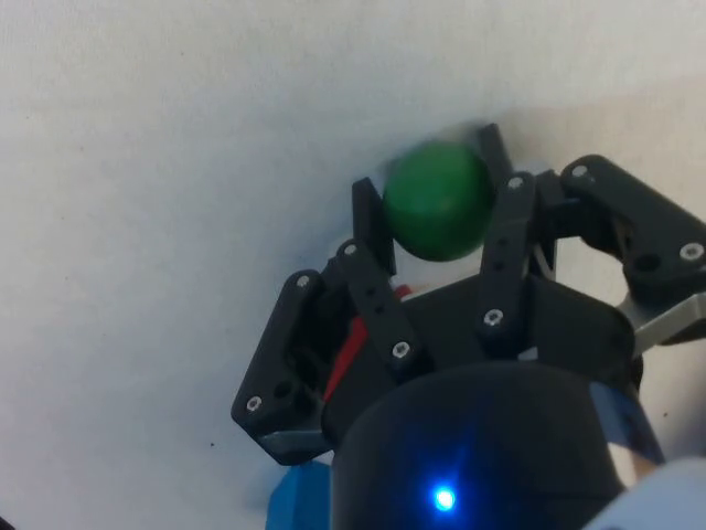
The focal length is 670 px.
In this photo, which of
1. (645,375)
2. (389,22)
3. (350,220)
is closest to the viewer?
(389,22)

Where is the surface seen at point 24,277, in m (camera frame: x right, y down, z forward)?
(-0.153, 0.000, 0.314)

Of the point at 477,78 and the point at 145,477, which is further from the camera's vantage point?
the point at 145,477

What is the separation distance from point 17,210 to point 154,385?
119 mm

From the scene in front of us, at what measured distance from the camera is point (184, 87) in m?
0.248

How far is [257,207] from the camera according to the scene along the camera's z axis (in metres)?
0.281

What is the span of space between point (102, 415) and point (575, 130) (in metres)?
0.291

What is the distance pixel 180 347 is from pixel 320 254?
0.318 ft

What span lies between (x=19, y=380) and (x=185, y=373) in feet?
0.301

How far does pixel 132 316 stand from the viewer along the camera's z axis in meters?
0.327

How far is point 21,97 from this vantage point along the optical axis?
25.3 cm

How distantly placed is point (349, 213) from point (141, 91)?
0.304ft

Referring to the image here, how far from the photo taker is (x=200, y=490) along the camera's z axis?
0.428 m

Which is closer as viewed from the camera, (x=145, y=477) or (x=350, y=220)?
(x=350, y=220)

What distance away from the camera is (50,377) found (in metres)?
0.361

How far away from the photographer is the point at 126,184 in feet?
0.909

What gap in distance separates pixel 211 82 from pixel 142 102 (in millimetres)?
28

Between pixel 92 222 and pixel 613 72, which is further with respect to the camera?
pixel 92 222

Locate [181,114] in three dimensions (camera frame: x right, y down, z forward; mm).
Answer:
(-66, -61, 255)

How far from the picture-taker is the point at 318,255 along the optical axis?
297 millimetres

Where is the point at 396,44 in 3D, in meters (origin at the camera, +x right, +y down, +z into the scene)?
(0.014, -0.080, 0.233)

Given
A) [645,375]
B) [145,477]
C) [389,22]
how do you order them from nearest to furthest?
[389,22]
[645,375]
[145,477]

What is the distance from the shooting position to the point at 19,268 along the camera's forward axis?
31.0cm
